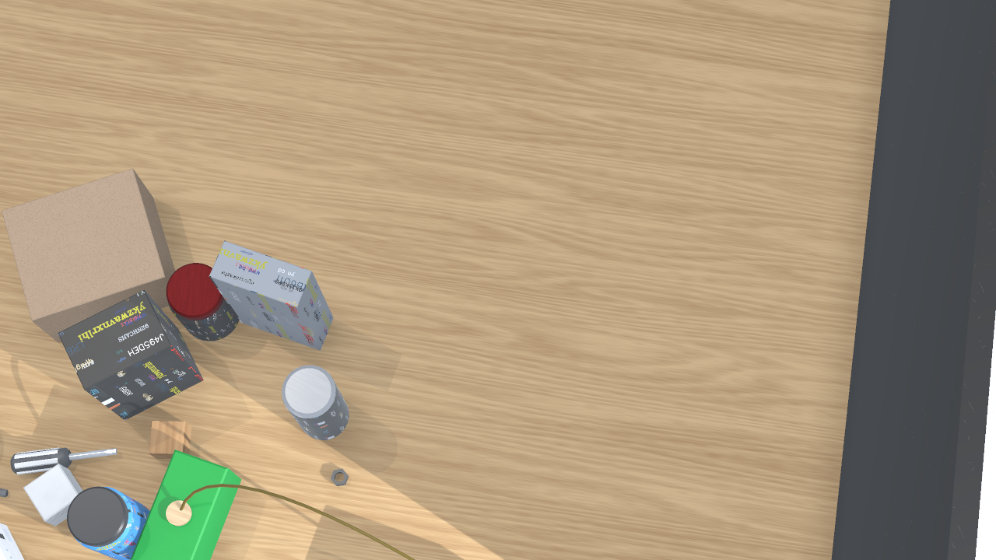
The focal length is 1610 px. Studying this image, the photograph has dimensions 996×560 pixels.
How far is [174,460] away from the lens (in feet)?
5.249

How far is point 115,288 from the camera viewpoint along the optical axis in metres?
1.630

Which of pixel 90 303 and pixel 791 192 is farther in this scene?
pixel 791 192

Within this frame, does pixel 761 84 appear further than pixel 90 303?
Yes

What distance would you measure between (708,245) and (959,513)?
1.981 feet

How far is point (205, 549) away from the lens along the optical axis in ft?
5.305

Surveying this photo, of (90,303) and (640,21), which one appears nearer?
(90,303)

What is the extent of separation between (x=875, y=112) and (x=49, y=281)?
0.903 metres

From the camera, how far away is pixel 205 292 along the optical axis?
162.6 cm

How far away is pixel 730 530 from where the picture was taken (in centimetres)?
165.5

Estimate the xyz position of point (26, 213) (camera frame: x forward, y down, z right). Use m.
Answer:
(1.652, -0.068, -0.484)

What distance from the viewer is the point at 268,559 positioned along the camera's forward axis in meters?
1.653

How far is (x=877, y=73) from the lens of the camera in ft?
5.859

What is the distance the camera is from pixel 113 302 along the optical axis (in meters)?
1.653

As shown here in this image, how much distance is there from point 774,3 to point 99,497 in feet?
2.976

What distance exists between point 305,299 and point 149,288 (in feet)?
0.642

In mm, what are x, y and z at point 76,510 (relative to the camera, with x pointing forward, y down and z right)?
(1540, 221, -403)
